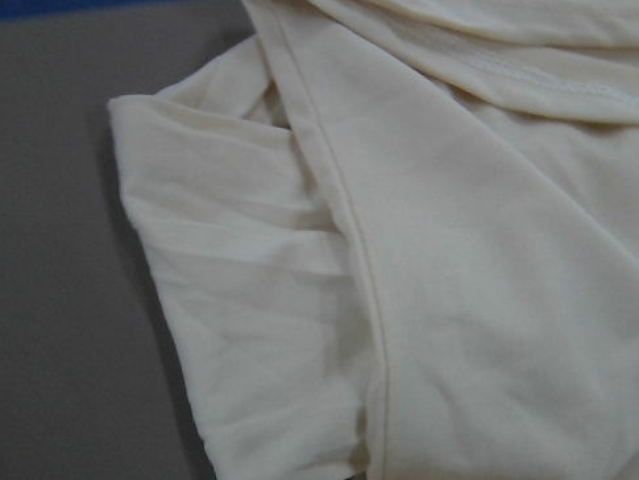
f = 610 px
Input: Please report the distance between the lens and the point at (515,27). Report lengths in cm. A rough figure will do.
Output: 24 cm
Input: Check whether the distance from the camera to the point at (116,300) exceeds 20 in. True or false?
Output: false
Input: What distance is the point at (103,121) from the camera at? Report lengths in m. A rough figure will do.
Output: 0.20 m
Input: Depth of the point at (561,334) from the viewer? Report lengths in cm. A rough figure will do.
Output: 20 cm
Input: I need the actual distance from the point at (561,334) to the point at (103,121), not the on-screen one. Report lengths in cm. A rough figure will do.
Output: 16 cm
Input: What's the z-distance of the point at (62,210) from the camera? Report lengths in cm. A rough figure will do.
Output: 19 cm
